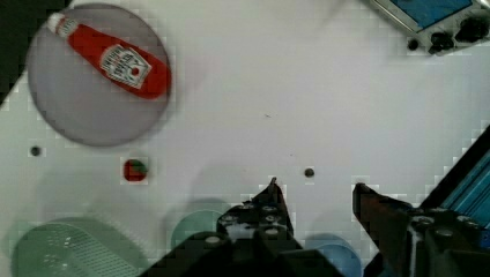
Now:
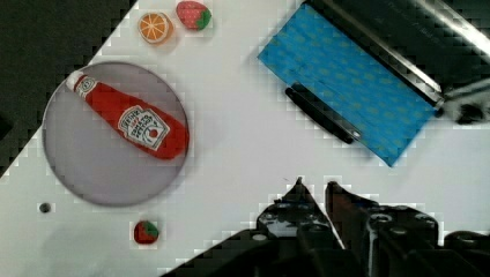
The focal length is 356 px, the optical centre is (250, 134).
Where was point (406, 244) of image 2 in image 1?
on the gripper
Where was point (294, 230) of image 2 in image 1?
on the gripper
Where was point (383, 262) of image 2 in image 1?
on the gripper
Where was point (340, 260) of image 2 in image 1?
on the gripper
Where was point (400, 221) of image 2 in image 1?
on the gripper
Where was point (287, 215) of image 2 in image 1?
on the gripper
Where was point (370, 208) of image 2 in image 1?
on the gripper
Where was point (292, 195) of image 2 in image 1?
on the gripper
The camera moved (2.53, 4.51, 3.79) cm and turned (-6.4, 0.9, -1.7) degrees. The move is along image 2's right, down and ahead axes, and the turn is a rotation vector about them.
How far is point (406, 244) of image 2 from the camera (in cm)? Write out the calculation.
Match in image 1: it moves with the camera, so can't triangulate
Depth ≈ 11.2 cm
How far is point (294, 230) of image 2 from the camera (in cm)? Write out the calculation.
Match in image 1: it moves with the camera, so can't triangulate
Depth ≈ 11.2 cm
